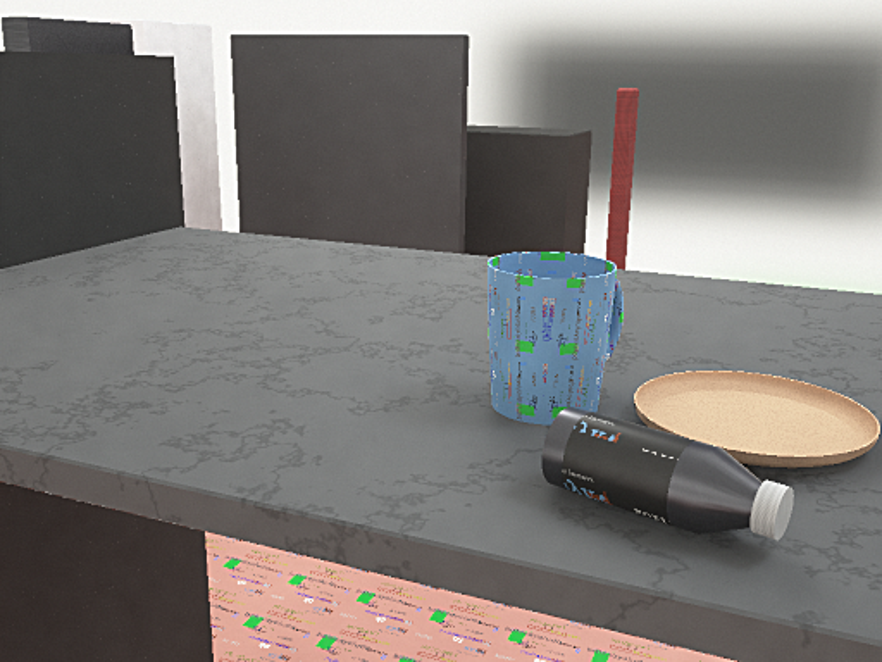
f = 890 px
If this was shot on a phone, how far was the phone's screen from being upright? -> roughly 16 degrees
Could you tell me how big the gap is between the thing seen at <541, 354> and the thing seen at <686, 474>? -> roughly 7.6 centimeters
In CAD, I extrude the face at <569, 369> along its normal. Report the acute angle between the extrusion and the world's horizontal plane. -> roughly 4 degrees
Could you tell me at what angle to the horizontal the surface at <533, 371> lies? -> roughly 86 degrees
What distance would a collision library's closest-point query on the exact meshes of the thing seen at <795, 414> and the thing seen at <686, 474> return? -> roughly 5.8 centimeters
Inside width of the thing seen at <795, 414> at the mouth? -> roughly 17.0 centimeters
